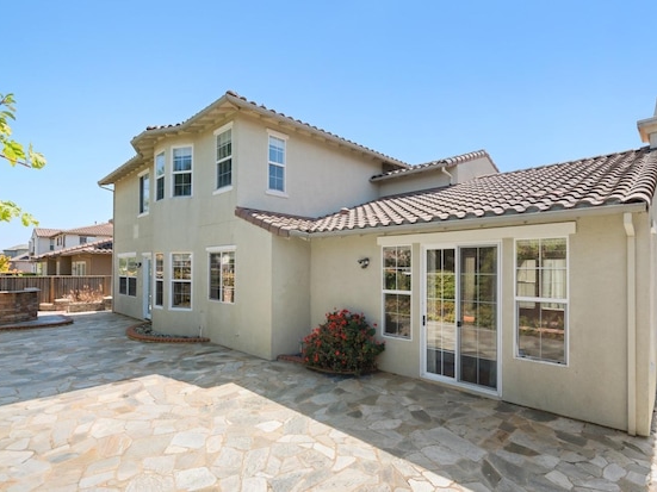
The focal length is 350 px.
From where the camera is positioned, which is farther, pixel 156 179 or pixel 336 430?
pixel 156 179

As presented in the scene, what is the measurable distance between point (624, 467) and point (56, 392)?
9807 millimetres

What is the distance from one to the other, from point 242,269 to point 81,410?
4973 millimetres

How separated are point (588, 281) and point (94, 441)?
818cm

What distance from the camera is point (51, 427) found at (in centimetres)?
583

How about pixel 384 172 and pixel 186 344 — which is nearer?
pixel 186 344

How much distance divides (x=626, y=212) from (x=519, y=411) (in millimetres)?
3777

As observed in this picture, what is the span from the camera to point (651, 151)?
8.84 metres

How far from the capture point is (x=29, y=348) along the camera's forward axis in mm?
11208

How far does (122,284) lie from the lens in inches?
722

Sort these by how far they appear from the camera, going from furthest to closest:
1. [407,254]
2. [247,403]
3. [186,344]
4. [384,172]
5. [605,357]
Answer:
[384,172]
[186,344]
[407,254]
[247,403]
[605,357]

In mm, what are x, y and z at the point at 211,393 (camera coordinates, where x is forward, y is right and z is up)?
(7242, -2364, -3010)

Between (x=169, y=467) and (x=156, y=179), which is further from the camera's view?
(x=156, y=179)

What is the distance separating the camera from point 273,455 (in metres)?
4.89

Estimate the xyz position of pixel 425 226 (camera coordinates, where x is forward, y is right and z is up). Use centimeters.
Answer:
(719, 202, 40)

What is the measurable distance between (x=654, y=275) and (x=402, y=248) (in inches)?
205

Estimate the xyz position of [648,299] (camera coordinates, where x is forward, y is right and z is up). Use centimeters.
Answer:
(514, 491, -82)

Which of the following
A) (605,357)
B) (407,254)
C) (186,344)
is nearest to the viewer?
(605,357)

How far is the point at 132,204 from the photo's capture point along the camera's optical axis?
1739cm

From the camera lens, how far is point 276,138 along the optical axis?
1124 centimetres

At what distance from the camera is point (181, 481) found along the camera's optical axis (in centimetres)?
434

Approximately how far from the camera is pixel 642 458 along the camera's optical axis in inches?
180

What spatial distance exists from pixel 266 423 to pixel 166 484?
6.03 ft
